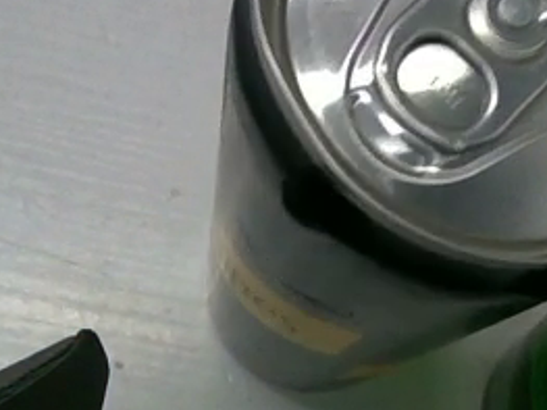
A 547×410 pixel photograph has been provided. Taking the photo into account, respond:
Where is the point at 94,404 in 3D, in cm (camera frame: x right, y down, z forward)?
(-3.2, 3.6, 14.8)

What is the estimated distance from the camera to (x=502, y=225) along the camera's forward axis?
0.075 meters

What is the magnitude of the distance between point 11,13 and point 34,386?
141mm

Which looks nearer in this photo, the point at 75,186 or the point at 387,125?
the point at 387,125

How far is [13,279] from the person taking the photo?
0.214 m

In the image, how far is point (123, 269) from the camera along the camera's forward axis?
8.55 inches

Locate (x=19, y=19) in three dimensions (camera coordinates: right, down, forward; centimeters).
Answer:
(-6.8, -5.0, 23.5)

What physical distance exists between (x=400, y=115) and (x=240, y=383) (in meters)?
0.146

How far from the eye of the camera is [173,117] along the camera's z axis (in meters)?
0.231

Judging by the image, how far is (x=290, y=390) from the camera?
211 millimetres

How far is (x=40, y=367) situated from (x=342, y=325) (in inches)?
1.94

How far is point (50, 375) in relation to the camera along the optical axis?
0.423ft

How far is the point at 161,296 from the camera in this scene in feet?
0.709

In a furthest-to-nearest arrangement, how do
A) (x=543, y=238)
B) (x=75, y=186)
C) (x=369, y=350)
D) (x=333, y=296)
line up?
1. (x=75, y=186)
2. (x=369, y=350)
3. (x=333, y=296)
4. (x=543, y=238)

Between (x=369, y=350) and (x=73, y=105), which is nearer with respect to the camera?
(x=369, y=350)

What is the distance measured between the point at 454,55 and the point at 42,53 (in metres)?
0.174

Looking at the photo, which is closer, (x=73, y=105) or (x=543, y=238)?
(x=543, y=238)

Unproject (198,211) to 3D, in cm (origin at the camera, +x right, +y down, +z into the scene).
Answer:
(-2.0, 0.2, 22.4)

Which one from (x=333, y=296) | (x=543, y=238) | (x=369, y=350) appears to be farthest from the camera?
(x=369, y=350)

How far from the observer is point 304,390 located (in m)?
0.205

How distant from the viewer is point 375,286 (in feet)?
0.288
